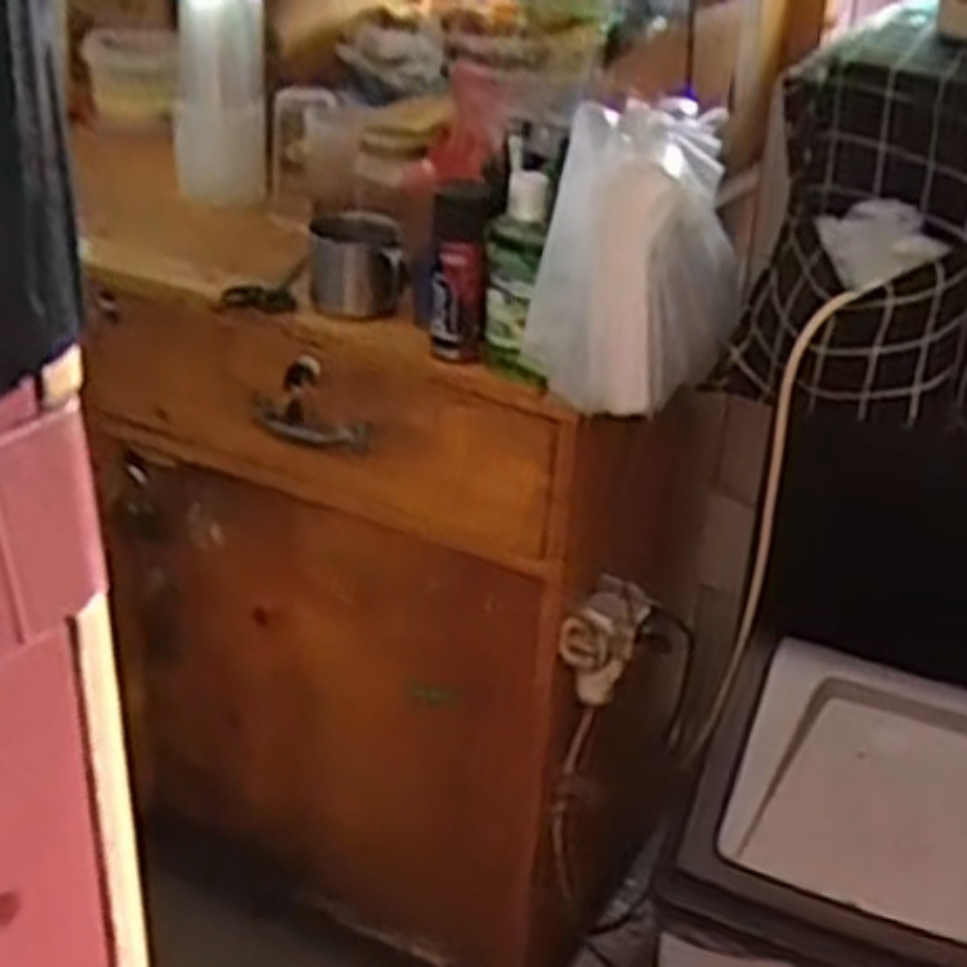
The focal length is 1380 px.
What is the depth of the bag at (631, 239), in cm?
110.9
